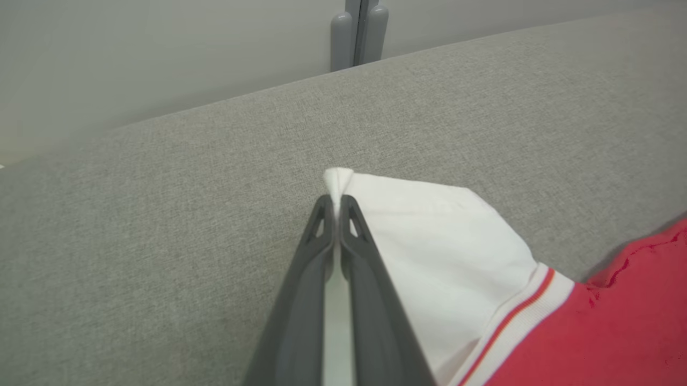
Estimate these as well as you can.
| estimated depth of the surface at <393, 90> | 8.6 inches. |
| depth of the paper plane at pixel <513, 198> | No paper plane in this image. |
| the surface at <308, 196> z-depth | 6.7 inches. |
